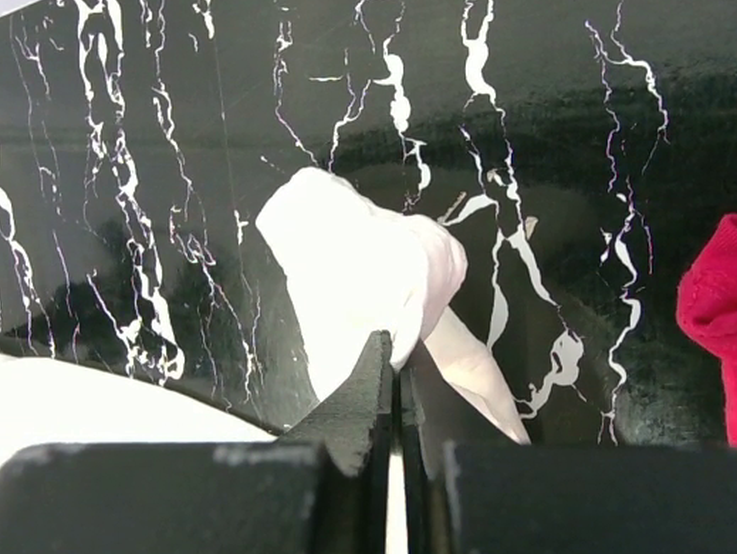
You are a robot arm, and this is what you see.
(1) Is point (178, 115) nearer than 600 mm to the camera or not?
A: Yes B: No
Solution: A: Yes
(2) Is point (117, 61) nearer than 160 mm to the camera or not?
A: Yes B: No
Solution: B: No
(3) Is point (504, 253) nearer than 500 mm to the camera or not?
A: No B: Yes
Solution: B: Yes
